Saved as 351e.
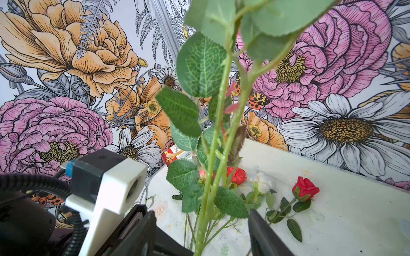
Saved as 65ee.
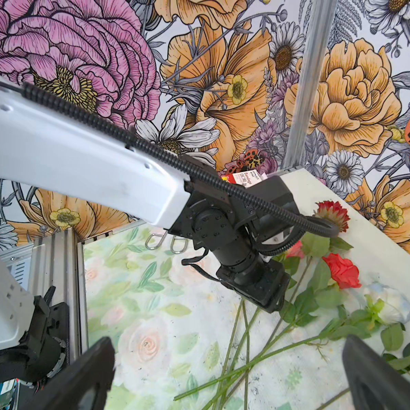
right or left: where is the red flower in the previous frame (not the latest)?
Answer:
right
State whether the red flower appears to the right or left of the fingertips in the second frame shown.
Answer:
right
